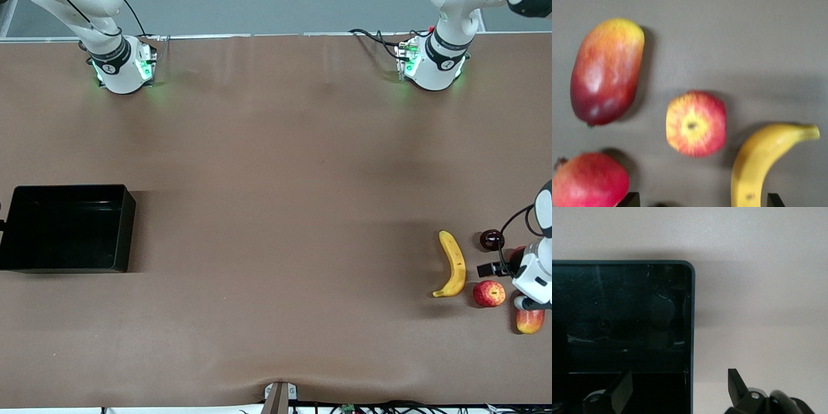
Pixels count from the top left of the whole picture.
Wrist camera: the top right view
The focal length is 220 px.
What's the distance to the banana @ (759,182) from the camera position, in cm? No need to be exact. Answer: Along the camera's viewing axis, the banana @ (759,182) is 25 centimeters out.
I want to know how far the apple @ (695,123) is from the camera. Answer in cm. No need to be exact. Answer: The estimated depth of the apple @ (695,123) from the camera is 21 centimeters.
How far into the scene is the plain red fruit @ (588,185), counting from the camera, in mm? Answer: The distance from the camera to the plain red fruit @ (588,185) is 226 millimeters.
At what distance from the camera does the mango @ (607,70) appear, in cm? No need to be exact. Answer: The distance from the camera to the mango @ (607,70) is 21 centimeters.
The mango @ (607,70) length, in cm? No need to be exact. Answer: Taking its longest dimension, the mango @ (607,70) measures about 11 centimeters.
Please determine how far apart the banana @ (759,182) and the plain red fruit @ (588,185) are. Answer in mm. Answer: From the banana @ (759,182) to the plain red fruit @ (588,185) it is 186 millimeters.
